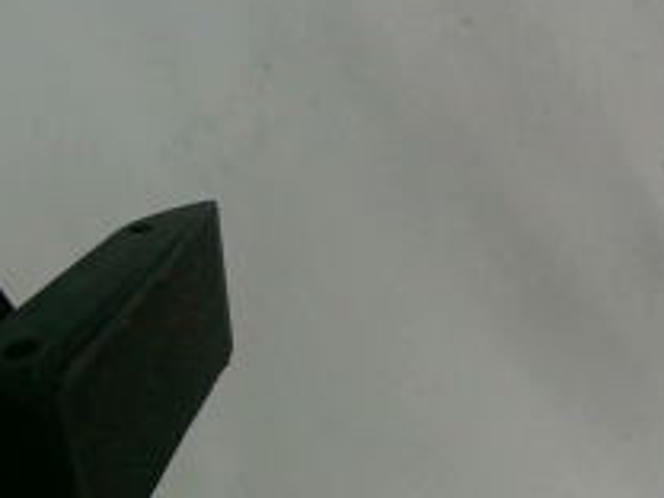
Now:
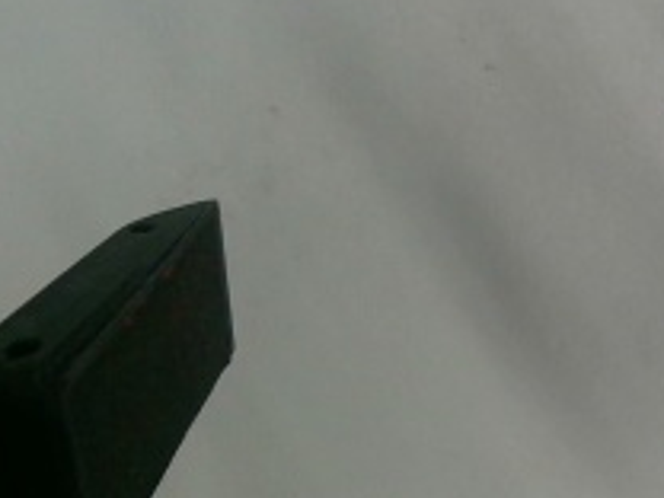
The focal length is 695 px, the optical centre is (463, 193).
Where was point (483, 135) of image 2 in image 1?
[464, 87]
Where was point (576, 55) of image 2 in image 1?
[548, 10]
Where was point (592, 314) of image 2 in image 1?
[569, 253]
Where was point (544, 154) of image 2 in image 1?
[521, 104]
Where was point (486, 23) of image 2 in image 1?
out of view
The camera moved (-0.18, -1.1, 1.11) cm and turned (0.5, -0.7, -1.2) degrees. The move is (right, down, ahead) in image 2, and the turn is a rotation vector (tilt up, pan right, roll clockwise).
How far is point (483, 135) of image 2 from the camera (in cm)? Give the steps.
In image 1: (464, 87)
Lens distortion: small
With the camera's turn undone = (464, 87) rotated by (-0.5, 0.7, 1.2) degrees = (475, 93)
Shift in y = 93 - 135 = -42 px
Pixels from centre = 93 - 193 = -100 px
Depth = (focal length * move down - pixels from centre * move ahead) / shift = (695 * (-1.1) - (-100) * 1.11) / (-42) = (-764.5 - (-111)) / (-42) = -653.5 / (-42) = 15.6 cm
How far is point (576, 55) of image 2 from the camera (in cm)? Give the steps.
In image 1: (548, 10)
Lens distortion: small
With the camera's turn undone = (548, 10) rotated by (-0.5, 0.7, 1.2) degrees = (560, 18)
Shift in y = 18 - 55 = -37 px
Pixels from centre = 18 - 193 = -175 px
Depth = (focal length * move down - pixels from centre * move ahead) / shift = (695 * (-1.1) - (-175) * 1.11) / (-37) = (-764.5 - (-194.25)) / (-37) = -570.25 / (-37) = 15.4 cm
